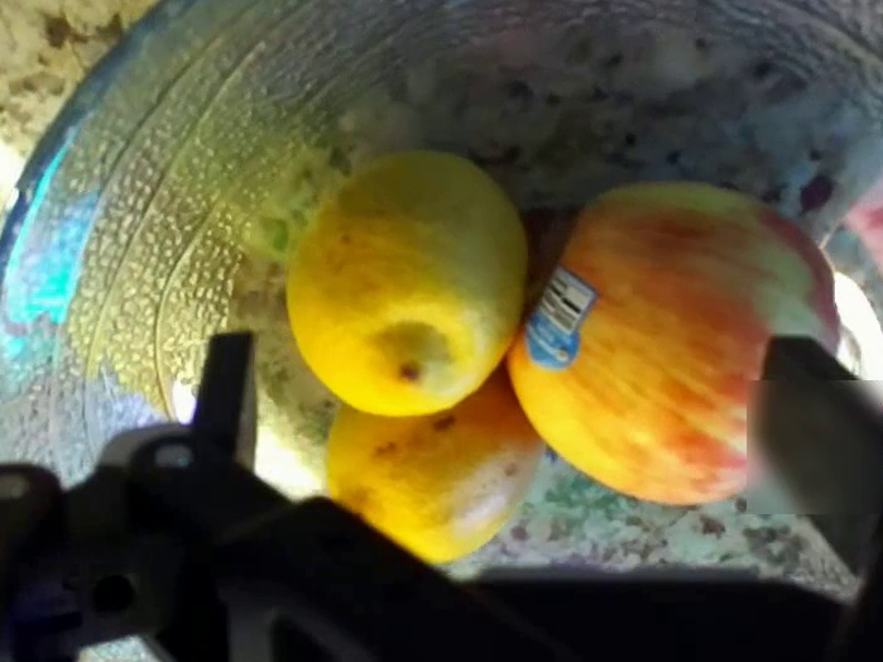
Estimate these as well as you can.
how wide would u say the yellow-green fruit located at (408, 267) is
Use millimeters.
57 mm
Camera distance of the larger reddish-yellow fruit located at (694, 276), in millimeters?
208 mm
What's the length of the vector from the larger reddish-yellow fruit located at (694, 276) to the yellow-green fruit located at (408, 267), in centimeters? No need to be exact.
6 cm
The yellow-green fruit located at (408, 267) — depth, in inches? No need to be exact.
8 in
